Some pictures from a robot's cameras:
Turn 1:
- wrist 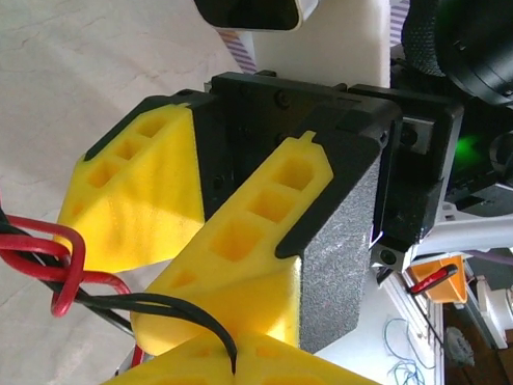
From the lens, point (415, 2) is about 169 millimeters away.
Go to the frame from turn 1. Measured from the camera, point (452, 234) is 359 millimeters away.
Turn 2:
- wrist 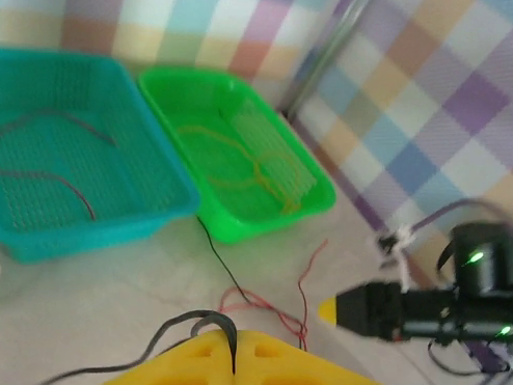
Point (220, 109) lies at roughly 882 millimeters from the camera.
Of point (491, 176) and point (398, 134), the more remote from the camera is point (398, 134).
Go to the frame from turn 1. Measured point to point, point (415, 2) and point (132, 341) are 290 millimeters apart.
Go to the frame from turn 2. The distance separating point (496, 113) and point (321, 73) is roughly 404 millimeters.
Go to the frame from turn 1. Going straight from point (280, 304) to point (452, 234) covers 320 millimeters.
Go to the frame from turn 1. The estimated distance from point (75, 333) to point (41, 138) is 150 millimeters.
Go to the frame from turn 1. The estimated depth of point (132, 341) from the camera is 312 millimeters.
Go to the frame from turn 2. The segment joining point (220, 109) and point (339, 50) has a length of 329 millimeters.
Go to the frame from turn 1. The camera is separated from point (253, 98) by 140 millimeters.
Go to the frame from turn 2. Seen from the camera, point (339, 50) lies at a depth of 977 millimeters.
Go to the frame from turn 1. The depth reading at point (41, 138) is 307 millimeters.
